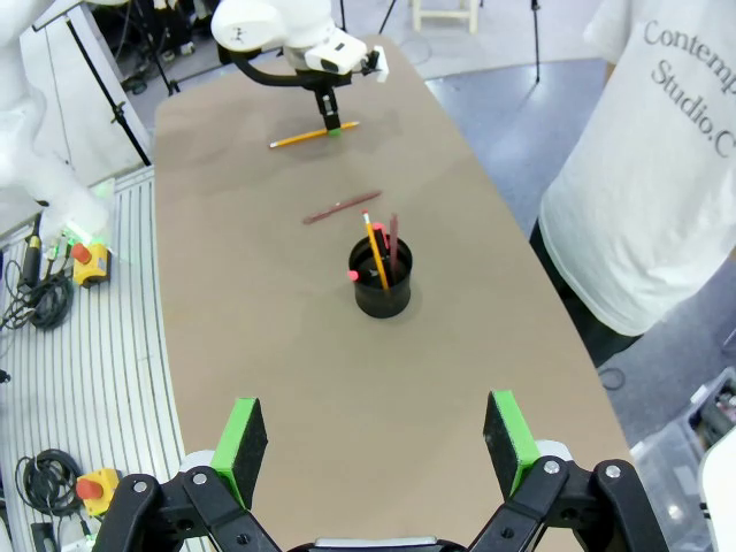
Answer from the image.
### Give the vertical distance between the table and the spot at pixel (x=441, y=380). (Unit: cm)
0.0

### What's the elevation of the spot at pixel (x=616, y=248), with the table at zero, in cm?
4.7

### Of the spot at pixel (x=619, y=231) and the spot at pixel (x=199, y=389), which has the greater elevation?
spot at pixel (x=619, y=231)

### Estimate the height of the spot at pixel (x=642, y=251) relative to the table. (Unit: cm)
7.9

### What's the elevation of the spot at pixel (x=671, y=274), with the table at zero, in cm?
7.5

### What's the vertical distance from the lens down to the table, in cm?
56.6

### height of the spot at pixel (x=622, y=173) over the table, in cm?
14.7

